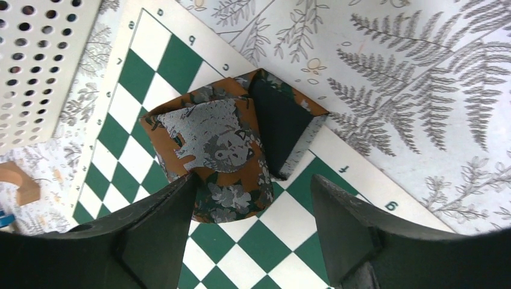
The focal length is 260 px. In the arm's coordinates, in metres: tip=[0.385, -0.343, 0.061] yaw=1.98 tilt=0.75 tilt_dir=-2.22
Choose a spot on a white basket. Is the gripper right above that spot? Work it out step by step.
White basket: at (45, 25)
Where the gripper would land: (254, 178)
Error right in the image: about -0.191 m
Error up in the image: about 0.102 m
Image right, in the arm's axes = (cos(yaw), sin(yaw)) = (cos(1.98), sin(1.98)) = (-0.398, 0.917)
Image up, in the arm's axes = (-sin(yaw), cos(yaw)) = (-0.917, -0.398)
Move = error right * image right + error up * image up = -0.191 * (-0.398, 0.917) + 0.102 * (-0.917, -0.398) = (-0.018, -0.216) m
Goal = tip + move = (0.385, -0.343) + (-0.018, -0.216) = (0.367, -0.559) m
Distance to move = sqrt((-0.018)^2 + (-0.216)^2) = 0.217 m
Lined up (within 0.02 m)? 0.217 >= 0.02, so no
